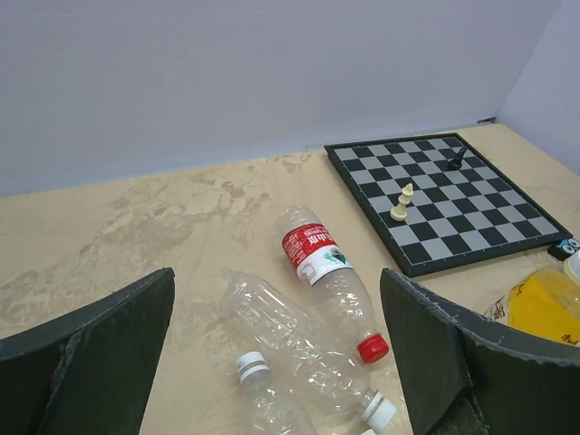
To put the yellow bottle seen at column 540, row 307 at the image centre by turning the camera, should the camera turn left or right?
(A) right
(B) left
(A)
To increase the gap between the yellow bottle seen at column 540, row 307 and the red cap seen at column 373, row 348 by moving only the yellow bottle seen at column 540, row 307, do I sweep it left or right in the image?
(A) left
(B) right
(B)
